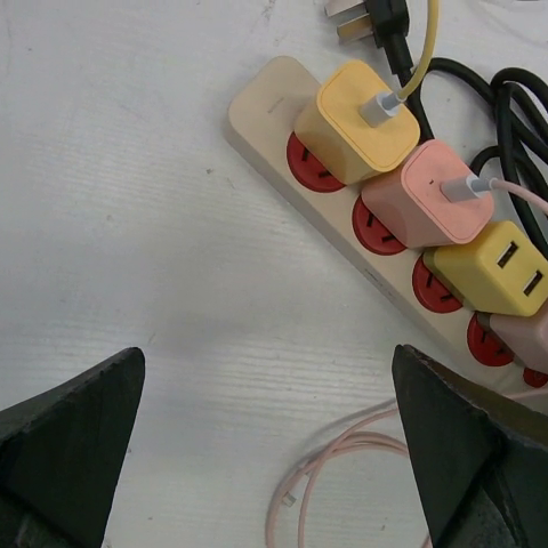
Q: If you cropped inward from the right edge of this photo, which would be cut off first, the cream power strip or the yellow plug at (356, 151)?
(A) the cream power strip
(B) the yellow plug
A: (B)
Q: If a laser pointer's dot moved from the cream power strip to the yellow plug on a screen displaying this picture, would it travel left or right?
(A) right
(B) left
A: (A)
